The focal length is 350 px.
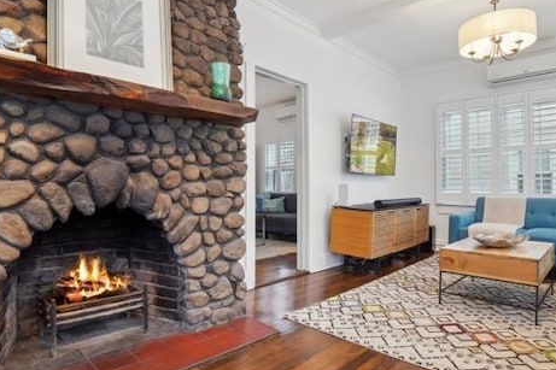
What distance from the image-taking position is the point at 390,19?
3906 mm

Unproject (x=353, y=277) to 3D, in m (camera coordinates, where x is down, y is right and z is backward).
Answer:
(1.00, 0.82, -3.81)

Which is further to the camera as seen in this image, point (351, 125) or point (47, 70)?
point (351, 125)

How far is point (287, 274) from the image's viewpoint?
3940mm

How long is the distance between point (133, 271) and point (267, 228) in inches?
155

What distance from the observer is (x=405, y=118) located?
229 inches

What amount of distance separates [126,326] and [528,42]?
3.73m

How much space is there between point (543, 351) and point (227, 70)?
8.65 feet

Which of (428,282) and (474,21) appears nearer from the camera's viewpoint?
(474,21)

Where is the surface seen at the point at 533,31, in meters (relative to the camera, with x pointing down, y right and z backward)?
(-1.18, 1.96, -2.68)

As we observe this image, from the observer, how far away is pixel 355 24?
3.84 metres

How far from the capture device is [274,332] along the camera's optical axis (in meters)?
2.38

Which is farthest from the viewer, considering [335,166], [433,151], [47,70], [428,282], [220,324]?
[433,151]

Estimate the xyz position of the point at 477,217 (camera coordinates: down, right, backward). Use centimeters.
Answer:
(44, 271, -476)

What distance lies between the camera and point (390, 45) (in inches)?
184

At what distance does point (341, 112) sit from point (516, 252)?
2561 mm

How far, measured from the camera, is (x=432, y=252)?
5093mm

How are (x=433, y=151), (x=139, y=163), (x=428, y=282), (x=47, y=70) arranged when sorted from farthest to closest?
(x=433, y=151)
(x=428, y=282)
(x=139, y=163)
(x=47, y=70)

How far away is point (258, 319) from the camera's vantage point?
260 cm

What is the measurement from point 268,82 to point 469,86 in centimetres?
313

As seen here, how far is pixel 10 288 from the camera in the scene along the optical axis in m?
2.04

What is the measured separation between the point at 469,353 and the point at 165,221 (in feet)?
6.55

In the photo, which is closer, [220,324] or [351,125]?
[220,324]
